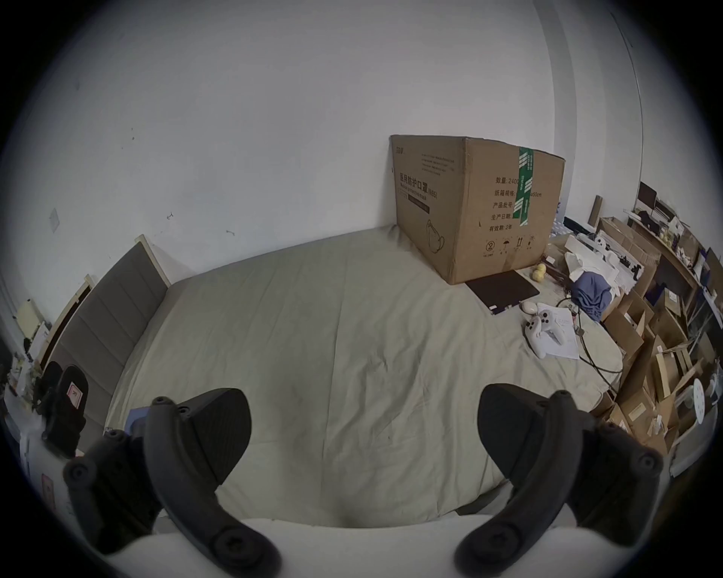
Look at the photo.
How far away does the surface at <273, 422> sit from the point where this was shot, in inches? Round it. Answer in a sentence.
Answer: The distance between the lens and the surface at <273, 422> is 16 inches.
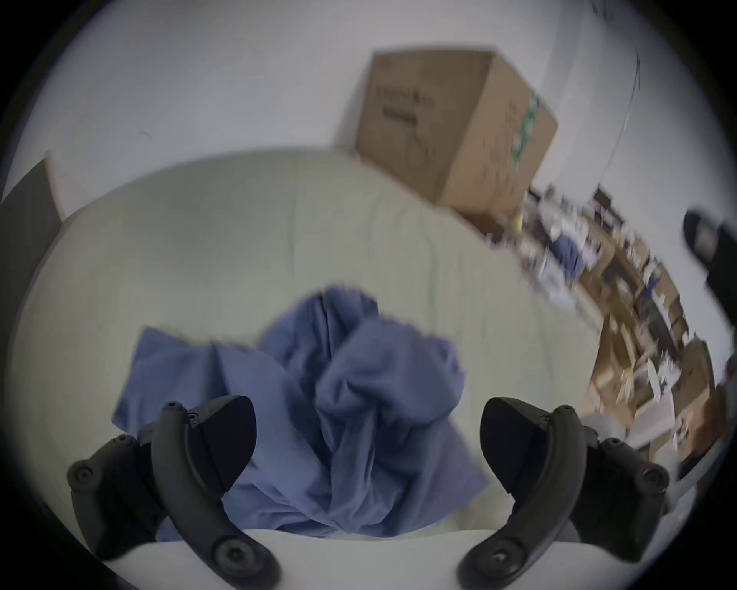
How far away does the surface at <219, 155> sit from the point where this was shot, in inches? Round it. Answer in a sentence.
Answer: The distance between the lens and the surface at <219, 155> is 23 inches.
